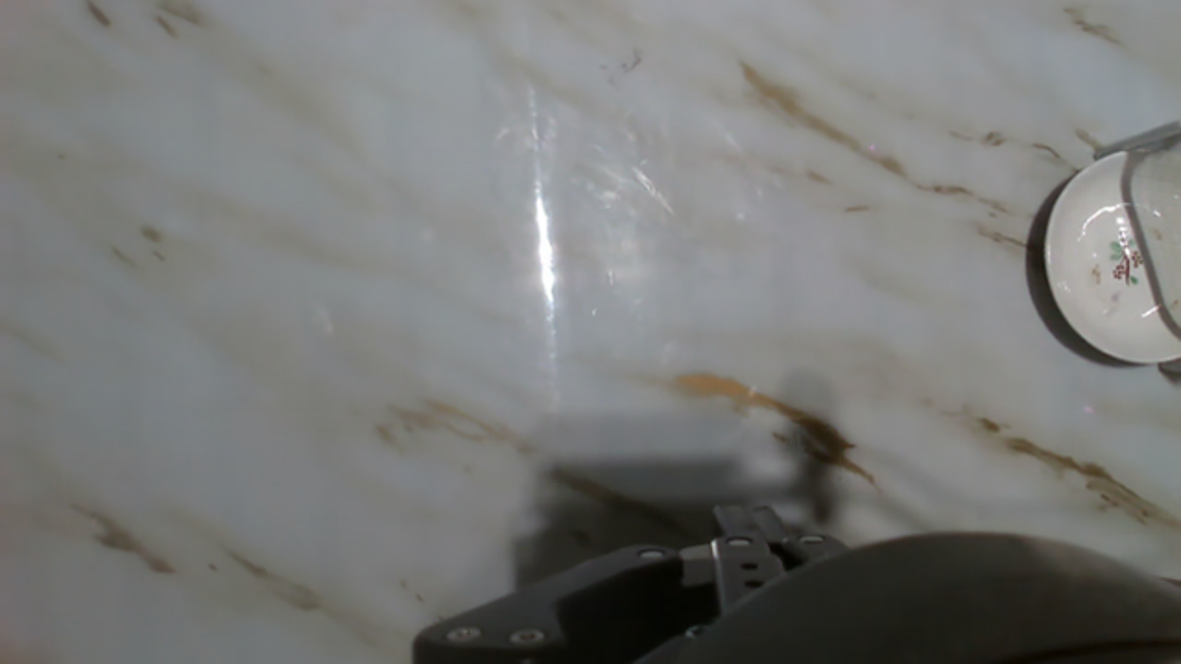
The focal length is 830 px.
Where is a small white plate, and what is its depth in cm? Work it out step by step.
Position in the image: (1097, 270)
Edge pixels: (1076, 176), (1129, 361)
Span in pixels = √((1129 - 1076)² + (361 - 176)²) = 192 px
True span ≈ 9.2 cm
Depth = focal length × true span / span in pixels = 830 × 9.2 / 192 = 39.8 cm
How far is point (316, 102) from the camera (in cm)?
40.2
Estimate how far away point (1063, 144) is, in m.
0.417
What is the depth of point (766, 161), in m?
0.410
